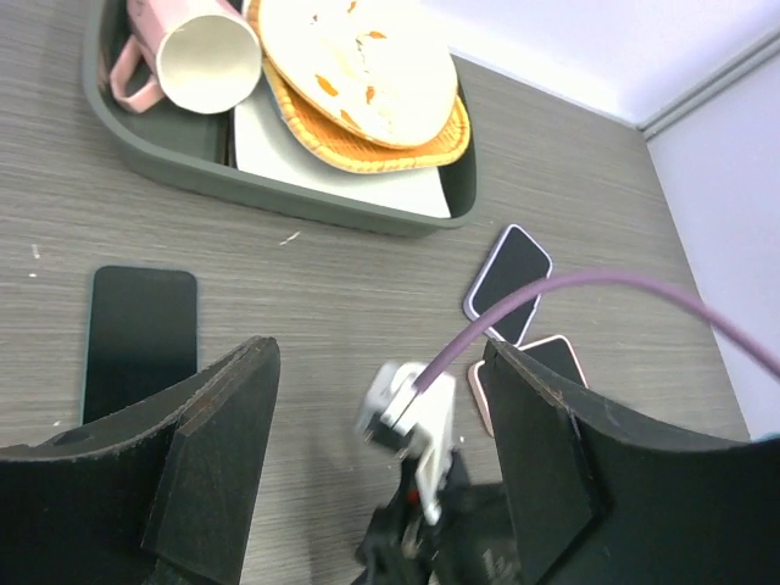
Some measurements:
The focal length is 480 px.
How far is the phone at (x=141, y=338) from me, looking through this camera? Round it. Write numbers in words. Thirty-three centimetres
So is the phone at (x=141, y=338) left of the fingers, or right of them? Left
